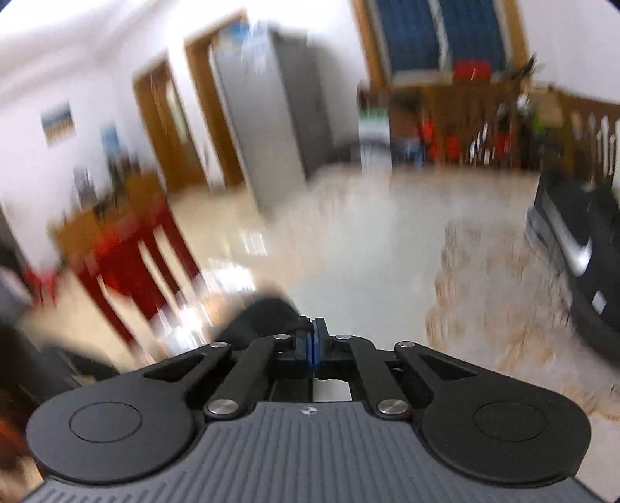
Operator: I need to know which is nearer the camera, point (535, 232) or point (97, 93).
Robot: point (535, 232)
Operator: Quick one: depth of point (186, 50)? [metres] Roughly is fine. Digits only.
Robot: 2.3
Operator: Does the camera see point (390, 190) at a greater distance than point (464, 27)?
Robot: Nope.
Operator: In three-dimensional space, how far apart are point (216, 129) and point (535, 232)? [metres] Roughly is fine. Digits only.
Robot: 3.2
